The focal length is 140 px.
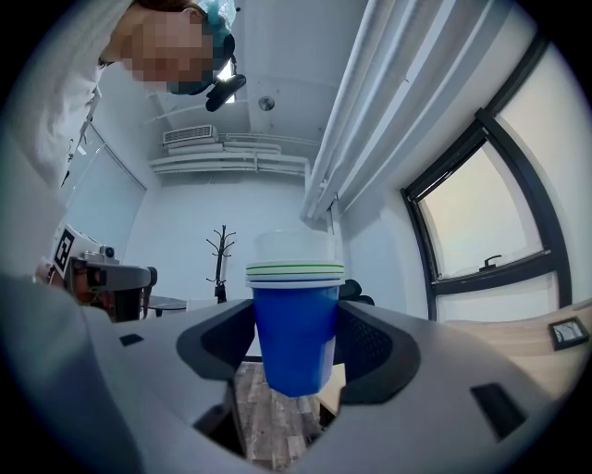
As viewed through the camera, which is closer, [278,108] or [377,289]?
[377,289]

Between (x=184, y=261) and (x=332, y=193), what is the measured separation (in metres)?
2.142

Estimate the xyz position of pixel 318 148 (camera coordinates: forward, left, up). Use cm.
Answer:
(209.6, -38.3, 143.8)

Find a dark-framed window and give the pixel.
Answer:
(481, 231)

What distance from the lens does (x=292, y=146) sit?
2099 millimetres

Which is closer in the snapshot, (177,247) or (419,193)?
(419,193)

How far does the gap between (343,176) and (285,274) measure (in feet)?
4.519

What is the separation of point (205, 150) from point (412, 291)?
9.615 ft

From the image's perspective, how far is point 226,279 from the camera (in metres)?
1.673

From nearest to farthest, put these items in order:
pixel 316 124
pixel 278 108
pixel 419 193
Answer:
pixel 419 193
pixel 278 108
pixel 316 124

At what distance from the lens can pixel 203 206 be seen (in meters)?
1.976

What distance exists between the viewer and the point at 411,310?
28.81 inches

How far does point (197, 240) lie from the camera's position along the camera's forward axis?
1773 mm

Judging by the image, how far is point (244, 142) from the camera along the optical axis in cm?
188.3

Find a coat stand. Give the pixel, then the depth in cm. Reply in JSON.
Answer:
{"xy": [222, 255], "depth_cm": 167.9}

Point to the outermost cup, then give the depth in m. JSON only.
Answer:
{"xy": [294, 333], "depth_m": 0.066}

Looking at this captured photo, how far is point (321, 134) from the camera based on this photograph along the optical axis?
202.7cm

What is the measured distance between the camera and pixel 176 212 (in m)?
1.869

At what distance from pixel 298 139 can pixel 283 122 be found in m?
0.375

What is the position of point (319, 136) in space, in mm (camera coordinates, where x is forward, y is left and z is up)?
(2064, -405, 1667)
